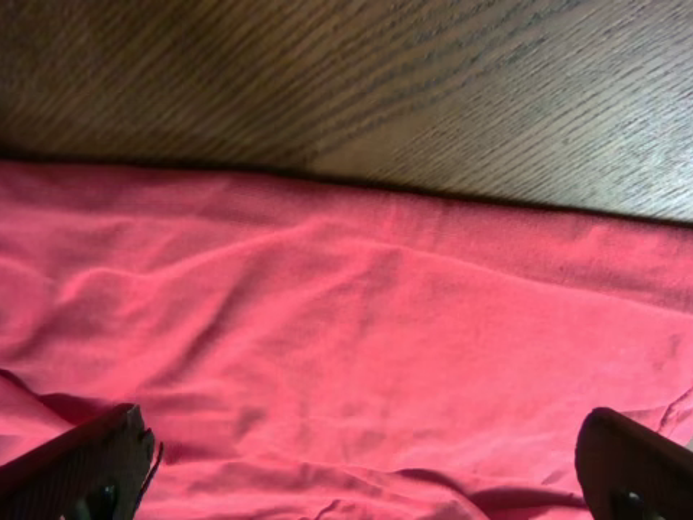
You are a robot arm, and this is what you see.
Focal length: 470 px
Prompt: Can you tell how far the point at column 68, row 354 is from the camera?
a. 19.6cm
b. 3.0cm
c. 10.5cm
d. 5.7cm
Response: a.

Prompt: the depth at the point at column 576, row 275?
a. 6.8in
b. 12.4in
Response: a.

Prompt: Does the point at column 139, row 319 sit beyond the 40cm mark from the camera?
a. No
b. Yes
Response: a.

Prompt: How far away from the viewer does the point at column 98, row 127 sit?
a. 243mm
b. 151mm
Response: b.

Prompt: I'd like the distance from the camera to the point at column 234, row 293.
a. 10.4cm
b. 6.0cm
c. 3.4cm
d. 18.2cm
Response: d.

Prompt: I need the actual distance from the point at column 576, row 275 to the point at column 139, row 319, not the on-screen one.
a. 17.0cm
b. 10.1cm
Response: a.

